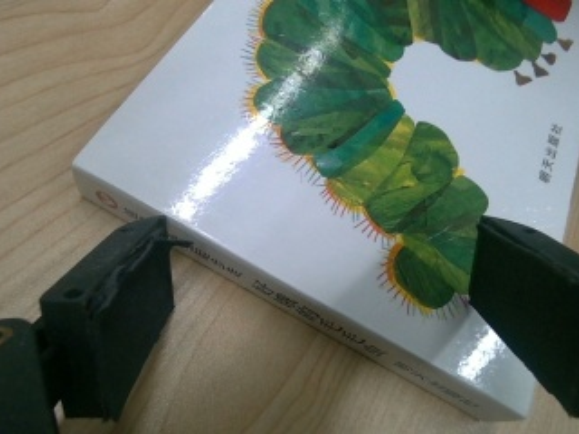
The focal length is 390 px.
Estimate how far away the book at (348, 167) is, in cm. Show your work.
Actual size ≈ 13.2 cm
Endpoints: (113, 116), (566, 214)
Size in the image = √((566 − 113)² + (214 − 116)²) = 463 px
Distance = focal length × actual size / size in the image = 390 × 13.2 / 463 = 11.1 cm
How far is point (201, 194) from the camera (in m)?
0.09
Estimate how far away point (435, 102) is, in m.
0.12
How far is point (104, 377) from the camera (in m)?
0.06
